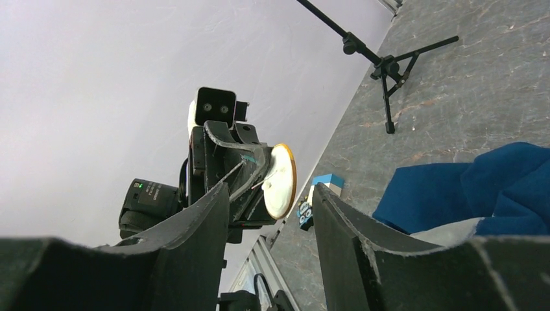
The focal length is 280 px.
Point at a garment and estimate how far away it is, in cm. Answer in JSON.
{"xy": [480, 188], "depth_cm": 29.2}
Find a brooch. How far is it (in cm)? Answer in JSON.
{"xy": [280, 181], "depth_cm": 15.8}
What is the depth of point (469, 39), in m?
0.45
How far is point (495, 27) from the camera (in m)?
0.42
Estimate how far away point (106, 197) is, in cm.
63.3
